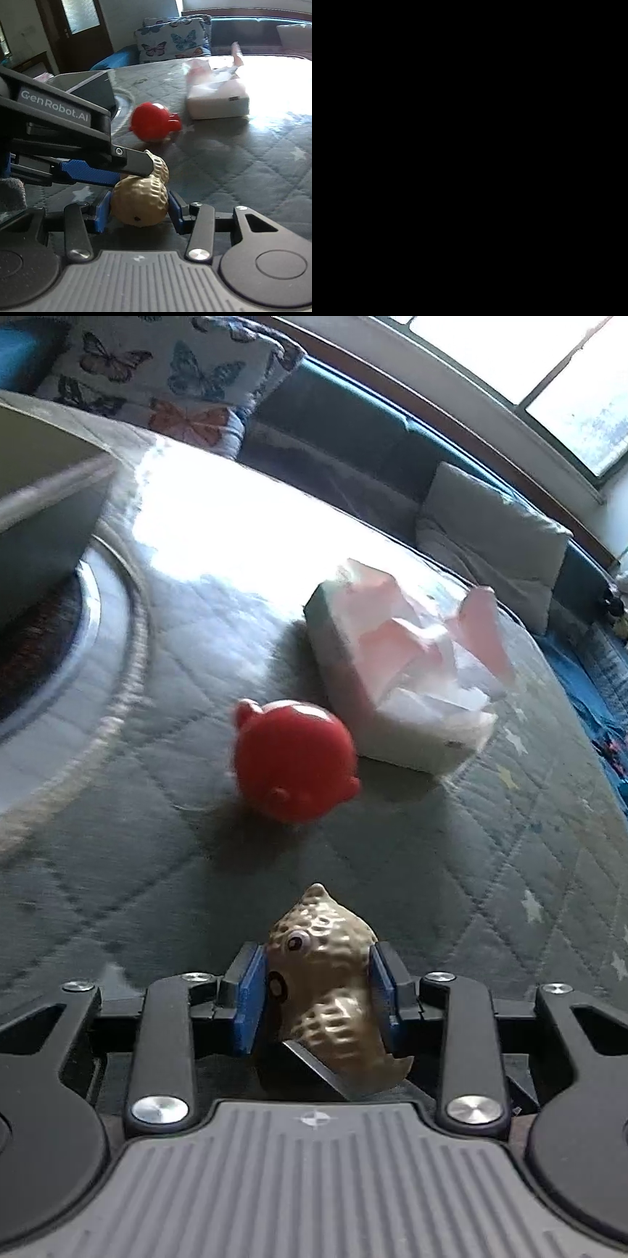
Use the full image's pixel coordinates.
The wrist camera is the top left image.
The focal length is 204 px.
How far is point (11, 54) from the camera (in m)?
2.29
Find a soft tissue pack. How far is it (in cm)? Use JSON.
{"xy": [218, 100], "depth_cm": 24.0}
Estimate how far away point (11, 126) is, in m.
0.07
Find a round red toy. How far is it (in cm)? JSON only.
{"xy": [152, 126], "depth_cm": 22.3}
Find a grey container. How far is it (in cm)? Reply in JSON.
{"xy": [90, 87], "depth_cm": 32.8}
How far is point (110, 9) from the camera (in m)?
1.74
